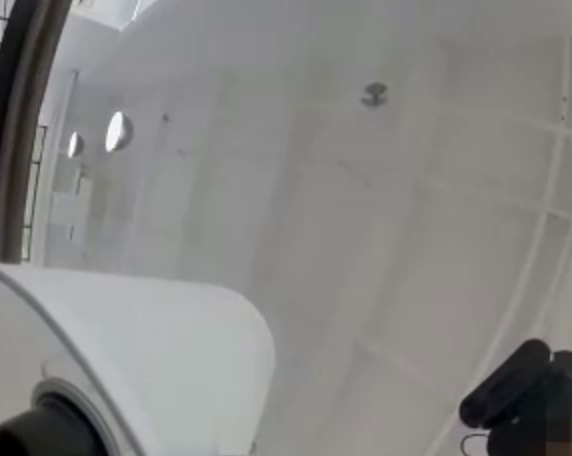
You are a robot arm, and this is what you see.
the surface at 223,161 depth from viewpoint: 371cm
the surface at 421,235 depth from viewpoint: 253cm
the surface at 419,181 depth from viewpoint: 263cm
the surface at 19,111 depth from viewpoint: 34cm
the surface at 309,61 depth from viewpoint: 320cm
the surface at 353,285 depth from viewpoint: 278cm
